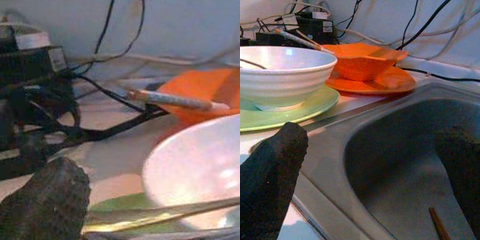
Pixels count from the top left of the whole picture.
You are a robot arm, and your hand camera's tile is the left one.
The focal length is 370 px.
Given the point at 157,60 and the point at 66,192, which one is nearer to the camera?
the point at 66,192

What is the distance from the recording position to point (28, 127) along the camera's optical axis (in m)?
0.53

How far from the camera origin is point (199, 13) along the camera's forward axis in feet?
1.73

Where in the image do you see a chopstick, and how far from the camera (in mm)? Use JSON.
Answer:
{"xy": [179, 99], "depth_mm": 273}

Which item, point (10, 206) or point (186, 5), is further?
point (186, 5)

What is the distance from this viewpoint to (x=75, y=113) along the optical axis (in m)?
0.47

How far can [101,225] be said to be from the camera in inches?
4.26

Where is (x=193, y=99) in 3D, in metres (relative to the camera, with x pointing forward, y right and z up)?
(0.288, 0.059, 0.016)

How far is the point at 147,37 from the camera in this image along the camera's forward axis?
574 millimetres

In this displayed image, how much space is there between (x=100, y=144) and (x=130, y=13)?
0.23 m

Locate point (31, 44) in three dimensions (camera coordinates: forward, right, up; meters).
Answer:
(0.581, -0.130, 0.111)

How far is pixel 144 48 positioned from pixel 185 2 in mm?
94

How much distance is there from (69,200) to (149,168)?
111 millimetres

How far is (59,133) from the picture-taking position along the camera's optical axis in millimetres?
483

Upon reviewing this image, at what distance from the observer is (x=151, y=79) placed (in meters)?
0.58

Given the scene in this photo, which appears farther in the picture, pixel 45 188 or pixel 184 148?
pixel 184 148

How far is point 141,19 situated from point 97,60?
0.331ft

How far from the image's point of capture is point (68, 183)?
0.09 m
